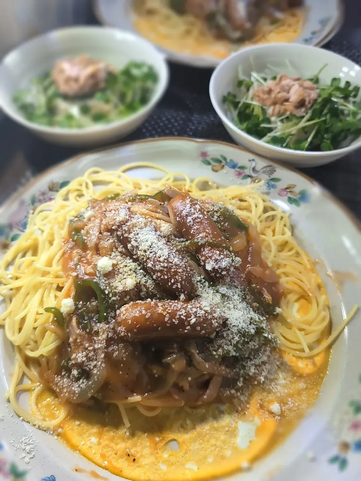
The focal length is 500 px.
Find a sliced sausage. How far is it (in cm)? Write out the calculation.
Pixel: (165, 321)
Edge pixels: (115, 321), (221, 319)
Apparent size = √((221 − 115)² + (321 − 319)²) = 106 px
True size ≈ 6.5 cm
Depth = focal length × true size ÷ apparent size = 500 × 6.5 ÷ 106 = 30.7 cm
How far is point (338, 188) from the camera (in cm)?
41.6
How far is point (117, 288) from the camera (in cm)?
32.1
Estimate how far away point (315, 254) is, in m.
0.386
